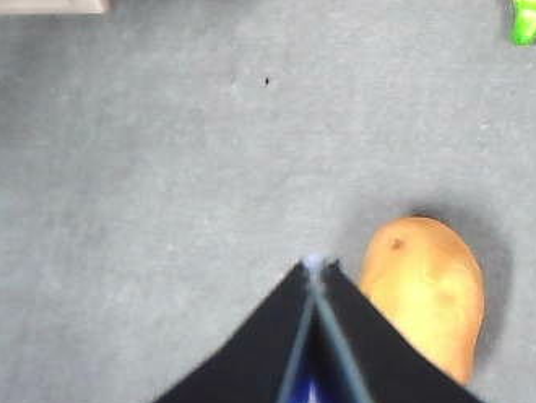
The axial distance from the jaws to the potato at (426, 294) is 0.180 m.
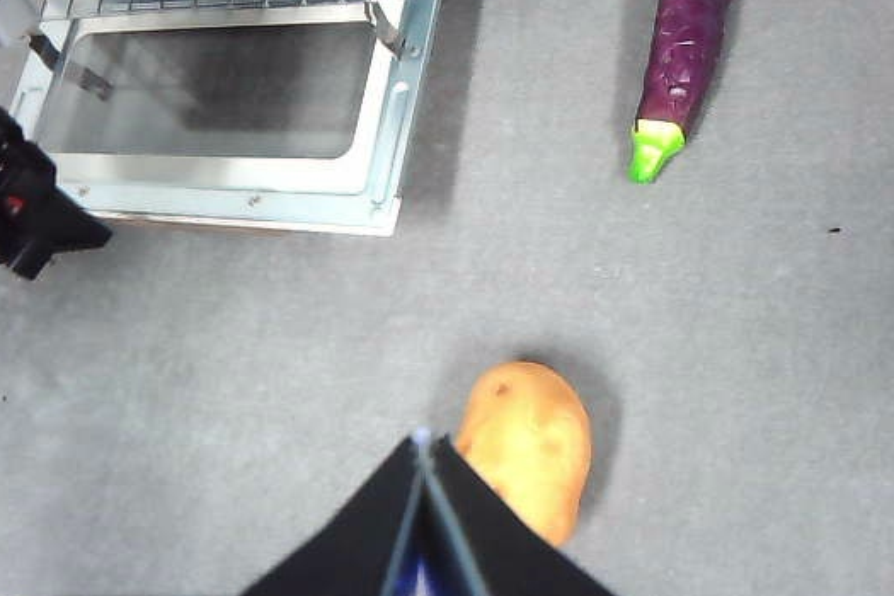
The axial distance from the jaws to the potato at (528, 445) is 0.183 m.
